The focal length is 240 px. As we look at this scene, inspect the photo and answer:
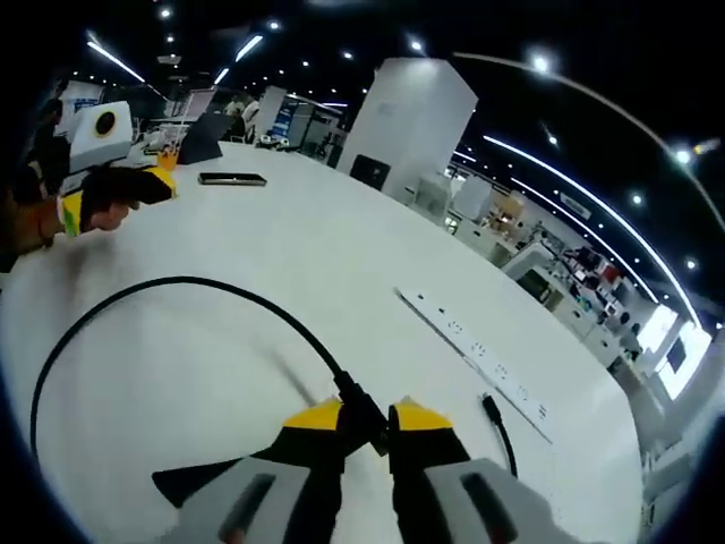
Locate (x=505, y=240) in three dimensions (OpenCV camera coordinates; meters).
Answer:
(1.412, -0.484, 2.075)

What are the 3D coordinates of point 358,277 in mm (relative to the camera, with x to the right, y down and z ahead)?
(-9, -15, 312)

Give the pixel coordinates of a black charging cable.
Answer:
[171,281]

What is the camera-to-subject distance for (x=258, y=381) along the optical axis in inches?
5.59

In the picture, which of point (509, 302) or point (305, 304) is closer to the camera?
point (305, 304)

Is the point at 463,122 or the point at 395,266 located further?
the point at 463,122

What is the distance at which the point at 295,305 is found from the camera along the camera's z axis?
0.723 feet

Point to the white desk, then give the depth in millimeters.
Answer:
(283, 238), 322 millimeters

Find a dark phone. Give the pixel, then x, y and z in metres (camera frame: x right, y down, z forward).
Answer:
[232, 178], at (-0.305, -0.254, 0.446)

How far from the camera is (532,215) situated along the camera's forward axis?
4837 mm

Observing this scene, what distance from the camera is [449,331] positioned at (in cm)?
27.9

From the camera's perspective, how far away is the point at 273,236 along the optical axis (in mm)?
316

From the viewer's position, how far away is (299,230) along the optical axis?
36.5 centimetres

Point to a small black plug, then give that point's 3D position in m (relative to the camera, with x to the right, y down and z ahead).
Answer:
[495,410], at (0.126, 0.118, 0.184)

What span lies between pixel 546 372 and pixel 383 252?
0.360 meters

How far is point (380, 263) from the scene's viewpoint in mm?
376

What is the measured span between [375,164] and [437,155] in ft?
3.060

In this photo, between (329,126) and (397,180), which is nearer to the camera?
(397,180)

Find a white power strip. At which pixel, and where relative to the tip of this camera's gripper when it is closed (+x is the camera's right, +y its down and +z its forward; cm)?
(470, 351), offset (11.6, 2.1, 13.5)

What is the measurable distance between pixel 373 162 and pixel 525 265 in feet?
6.974

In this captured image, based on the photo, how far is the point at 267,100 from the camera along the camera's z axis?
4.269 m

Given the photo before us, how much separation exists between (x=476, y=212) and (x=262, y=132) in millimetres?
5743
